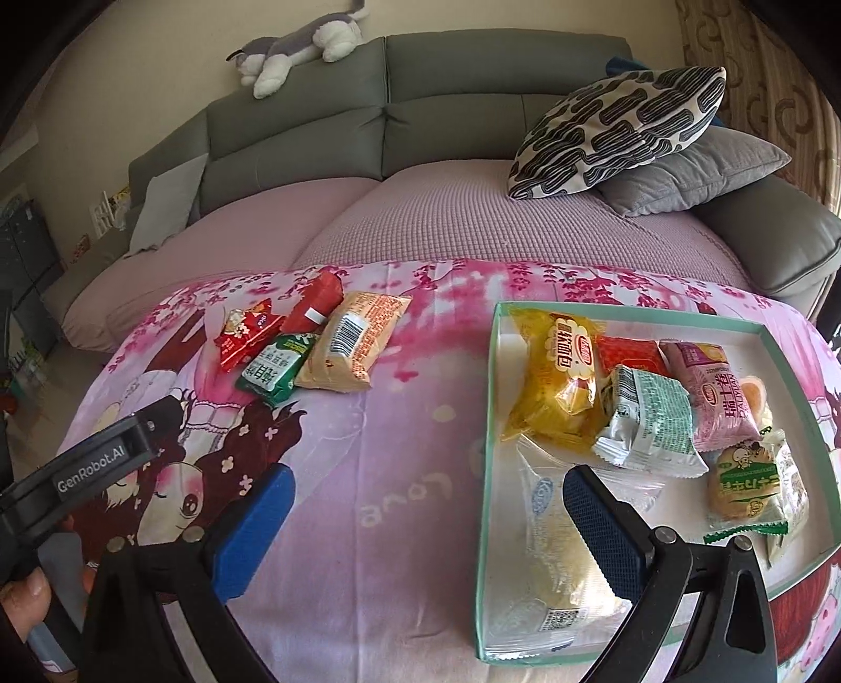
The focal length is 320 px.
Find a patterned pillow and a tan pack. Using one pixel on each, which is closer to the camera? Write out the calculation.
Patterned pillow: pixel (562, 155), depth ≈ 36.2 cm
Tan pack: pixel (357, 333), depth ≈ 23.4 cm
Comparison: 23.4 < 36.2
Closer to the camera: tan pack
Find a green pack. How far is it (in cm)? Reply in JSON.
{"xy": [269, 375], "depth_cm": 22.6}
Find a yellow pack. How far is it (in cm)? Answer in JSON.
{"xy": [556, 399], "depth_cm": 15.8}
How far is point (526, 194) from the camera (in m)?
0.41
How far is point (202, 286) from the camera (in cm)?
41.2
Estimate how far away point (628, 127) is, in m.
0.28
